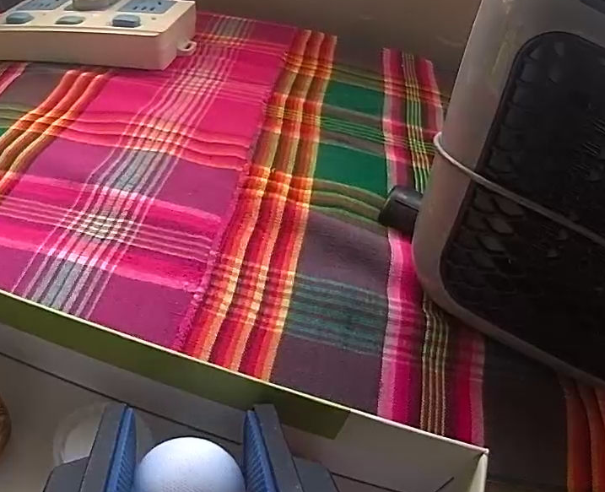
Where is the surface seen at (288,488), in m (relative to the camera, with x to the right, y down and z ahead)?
(-0.001, 0.043, 0.086)

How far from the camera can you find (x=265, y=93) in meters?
0.297

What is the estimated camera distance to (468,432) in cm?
16.0

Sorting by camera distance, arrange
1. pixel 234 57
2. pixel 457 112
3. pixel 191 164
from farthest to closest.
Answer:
pixel 234 57 > pixel 191 164 > pixel 457 112

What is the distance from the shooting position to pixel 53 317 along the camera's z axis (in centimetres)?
12.1

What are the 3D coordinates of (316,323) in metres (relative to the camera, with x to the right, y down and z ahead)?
(0.005, 0.027, 0.180)

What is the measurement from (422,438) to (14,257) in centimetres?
15.6

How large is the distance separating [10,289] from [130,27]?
7.68 inches

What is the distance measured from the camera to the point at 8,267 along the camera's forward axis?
0.171 meters

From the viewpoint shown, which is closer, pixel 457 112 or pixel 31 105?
pixel 457 112

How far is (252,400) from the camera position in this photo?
122mm

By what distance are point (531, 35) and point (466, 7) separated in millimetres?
303

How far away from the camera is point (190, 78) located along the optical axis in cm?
29.9

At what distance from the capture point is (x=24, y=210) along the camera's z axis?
19.5cm

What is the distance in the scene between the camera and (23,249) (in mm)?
179

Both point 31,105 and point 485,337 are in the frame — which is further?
point 31,105

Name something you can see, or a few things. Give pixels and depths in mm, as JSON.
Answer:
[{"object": "white ball", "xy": [189, 489], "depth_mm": 91}, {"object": "small grey heater", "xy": [602, 172], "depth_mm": 131}]

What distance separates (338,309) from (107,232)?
9.4 cm
